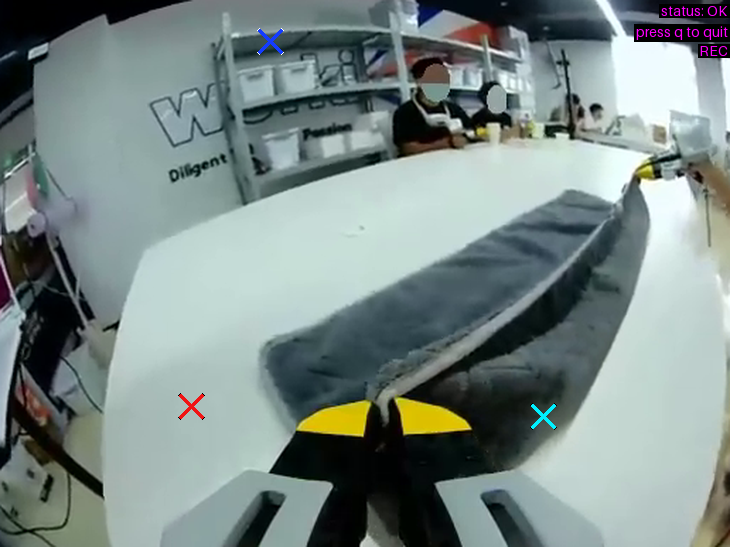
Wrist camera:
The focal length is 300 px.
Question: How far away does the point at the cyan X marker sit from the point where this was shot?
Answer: 15.2 centimeters

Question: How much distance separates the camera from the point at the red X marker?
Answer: 23.2 centimeters

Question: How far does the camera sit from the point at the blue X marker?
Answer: 179.9 centimeters

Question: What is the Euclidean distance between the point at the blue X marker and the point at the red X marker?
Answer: 260.5 centimeters

